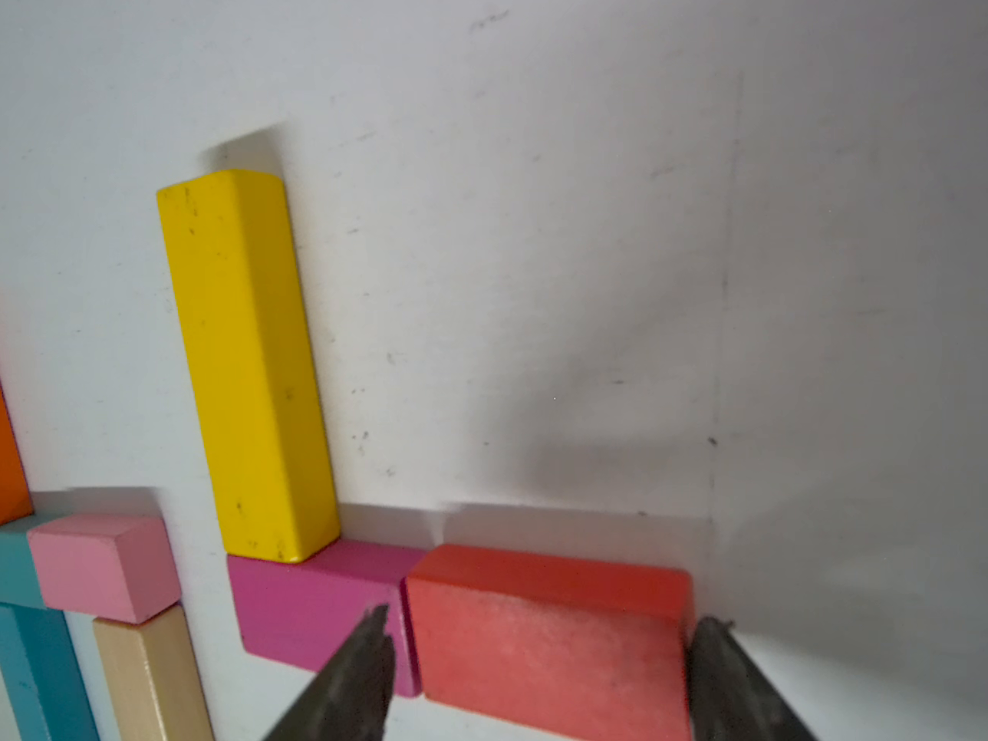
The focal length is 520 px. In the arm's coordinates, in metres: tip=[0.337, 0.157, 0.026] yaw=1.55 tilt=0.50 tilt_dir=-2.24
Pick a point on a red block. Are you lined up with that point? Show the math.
Red block: at (548, 637)
Where the gripper would land: (561, 633)
Gap right in the image ≈ -0.003 m
Gap up in the image ≈ -0.002 m
Image right, in the arm's axes = (cos(yaw), sin(yaw)) = (cos(1.55), sin(1.55)) = (0.021, 1.000)
Image up, in the arm's axes = (-sin(yaw), cos(yaw)) = (-1.000, 0.021)
Move = gap right × image right + gap up × image up = -0.003 × (0.021, 1.000) + (-0.002) × (-1.000, 0.021) = (0.002, -0.003) m
Target = tip + move = (0.337, 0.157) + (0.002, -0.003) = (0.339, 0.154) m
Length of the move = √(0.002² + (-0.003)²) = 0.004 m
Lined up (within 0.02 m)? 0.004 < 0.02, so yes
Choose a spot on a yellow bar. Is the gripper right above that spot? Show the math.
Yellow bar: at (225, 215)
Where the gripper would land: (561, 633)
Gap right in the image ≈ -0.084 m
Gap up in the image ≈ 0.075 m
Image right, in the arm's axes = (cos(yaw), sin(yaw)) = (cos(1.55), sin(1.55)) = (0.021, 1.000)
Image up, in the arm's axes = (-sin(yaw), cos(yaw)) = (-1.000, 0.021)
Move = gap right × image right + gap up × image up = -0.084 × (0.021, 1.000) + 0.075 × (-1.000, 0.021) = (-0.077, -0.082) m
Target = tip + move = (0.337, 0.157) + (-0.077, -0.082) = (0.260, 0.075) m
Length of the move = √((-0.077)² + (-0.082)²) = 0.112 m
Lined up (within 0.02 m)? 0.112 ≥ 0.02, so no
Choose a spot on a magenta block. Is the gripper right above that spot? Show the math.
Magenta block: at (302, 605)
Where the gripper would land: (561, 633)
Gap right in the image ≈ -0.071 m
Gap up in the image ≈ -0.016 m (as if seen from straight overhead; perspective puts the point's pixel above the landing spot)
Image right, in the arm's axes = (cos(yaw), sin(yaw)) = (cos(1.55), sin(1.55)) = (0.021, 1.000)
Image up, in the arm's axes = (-sin(yaw), cos(yaw)) = (-1.000, 0.021)
Move = gap right × image right + gap up × image up = -0.071 × (0.021, 1.000) + (-0.016) × (-1.000, 0.021) = (0.015, -0.071) m
Target = tip + move = (0.337, 0.157) + (0.015, -0.071) = (0.352, 0.086) m
Length of the move = √(0.015² + (-0.071)²) = 0.073 m
Lined up (within 0.02 m)? 0.073 ≥ 0.02, so no
